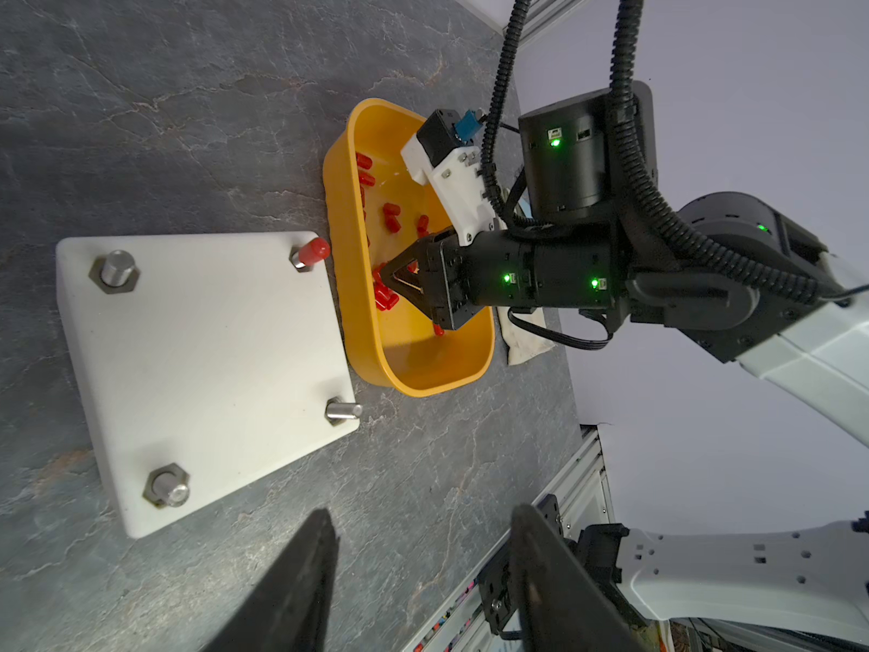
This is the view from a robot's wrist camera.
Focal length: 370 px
The tray at pixel (360, 281) sideways from the fingers: how far, in inches? Use signs: + is right.
-1.7
how much to nudge the hand left or right for the red sleeve at pixel (312, 252)
I need it in inches. Use signs: + is right.
-2.1
In tool terms, how much left/right and up/down until the tool tip points at the white box at pixel (207, 368), in inches? Positive means right and down.
[-3.5, +0.0]
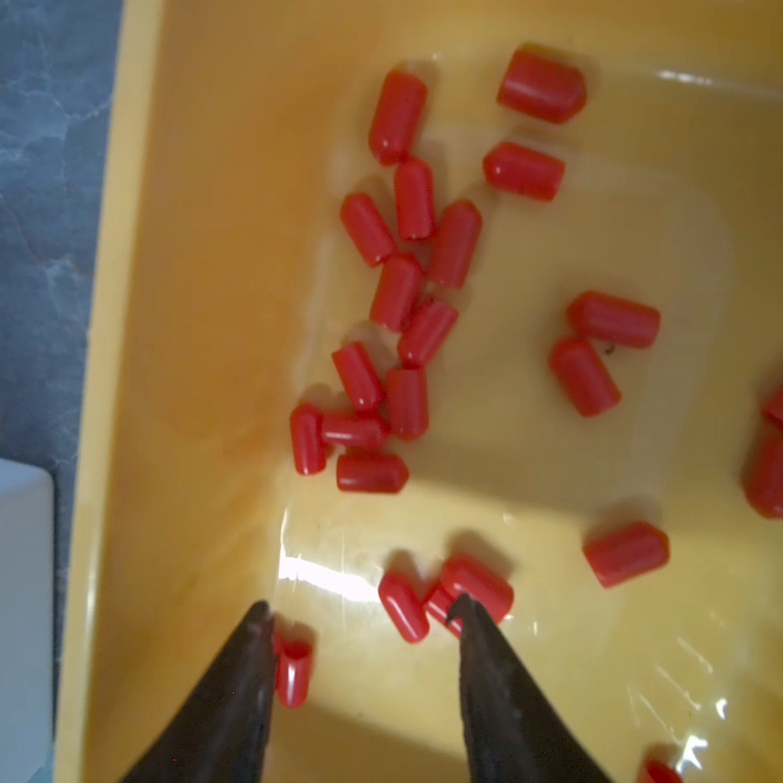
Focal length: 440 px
The yellow tray at pixel (113, 339) sideways from the fingers: how far, in inches? Positive means right.
-1.5
